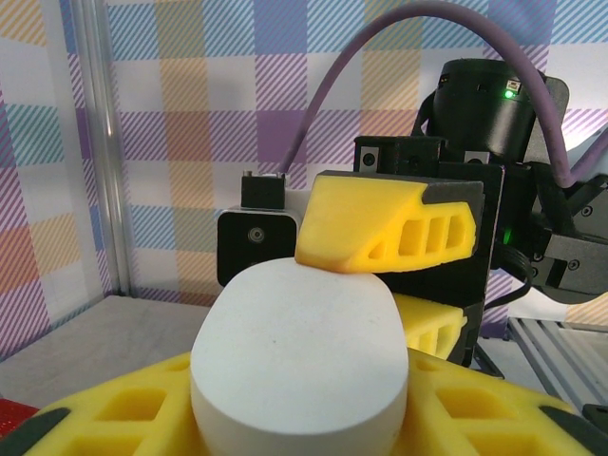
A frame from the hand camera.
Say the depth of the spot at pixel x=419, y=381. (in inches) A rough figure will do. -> 3
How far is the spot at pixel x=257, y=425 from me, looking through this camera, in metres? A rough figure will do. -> 0.05
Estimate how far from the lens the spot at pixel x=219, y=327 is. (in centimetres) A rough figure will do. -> 7
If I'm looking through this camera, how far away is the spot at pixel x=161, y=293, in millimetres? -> 772
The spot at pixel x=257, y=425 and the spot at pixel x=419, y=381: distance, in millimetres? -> 34
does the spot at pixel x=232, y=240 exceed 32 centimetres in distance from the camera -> no
